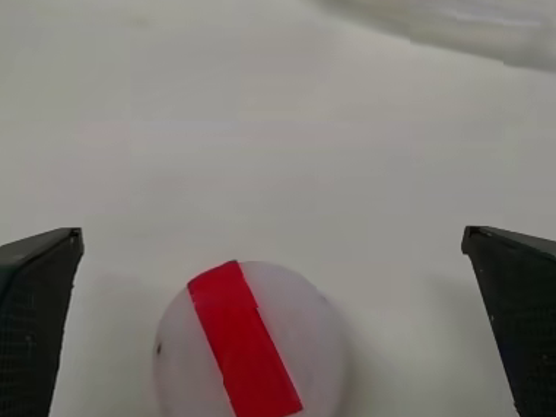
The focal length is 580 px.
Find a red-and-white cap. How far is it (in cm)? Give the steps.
Pixel: (248, 366)
Edge pixels: (153, 368), (346, 368)
Apparent size = 346 - 153 = 193 px
True size: about 3.3 cm
Distance from the camera = focal length * true size / apparent size = 580 * 3.3 / 193 = 9.9 cm
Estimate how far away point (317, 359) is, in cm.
9.8
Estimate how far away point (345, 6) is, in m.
0.191
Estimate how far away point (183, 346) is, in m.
0.099
